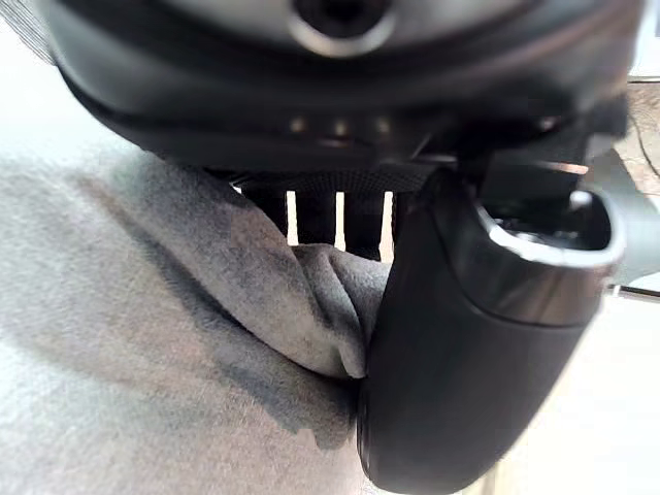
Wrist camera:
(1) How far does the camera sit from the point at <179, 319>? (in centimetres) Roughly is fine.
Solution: 7cm
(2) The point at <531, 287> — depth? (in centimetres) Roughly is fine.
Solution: 5cm
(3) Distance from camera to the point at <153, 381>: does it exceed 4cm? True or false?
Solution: true
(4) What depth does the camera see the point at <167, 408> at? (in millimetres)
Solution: 70mm
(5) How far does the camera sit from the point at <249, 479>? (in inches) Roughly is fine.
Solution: 3in
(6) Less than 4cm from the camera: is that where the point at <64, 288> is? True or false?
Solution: false
